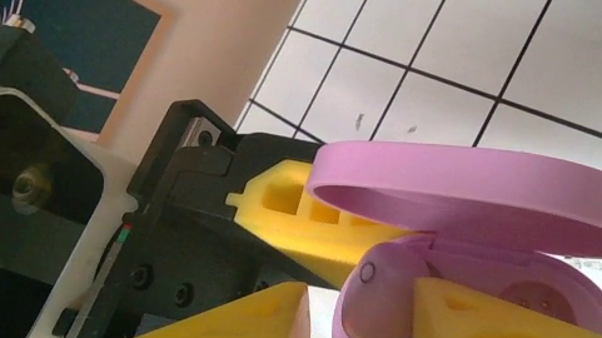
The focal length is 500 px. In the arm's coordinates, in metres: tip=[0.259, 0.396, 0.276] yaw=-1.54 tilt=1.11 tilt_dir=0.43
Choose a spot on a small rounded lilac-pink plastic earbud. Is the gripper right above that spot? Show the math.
Small rounded lilac-pink plastic earbud: pixel (377, 294)
Going straight down, the gripper lands at: (386, 311)
Gap right in the image ≈ -0.002 m
Gap up in the image ≈ 0.003 m
Image right, in the arm's axes = (cos(yaw), sin(yaw)) = (cos(-1.54), sin(-1.54)) = (0.031, -1.000)
Image up, in the arm's axes = (-sin(yaw), cos(yaw)) = (1.000, 0.031)
Move = gap right × image right + gap up × image up = -0.002 × (0.031, -1.000) + 0.003 × (1.000, 0.031) = (0.003, 0.002) m
Goal = tip + move = (0.259, 0.396) + (0.003, 0.002) = (0.262, 0.398) m
Distance to move = √(0.003² + 0.002²) = 0.004 m
Lined up (within 0.02 m)? 0.004 < 0.02, so yes
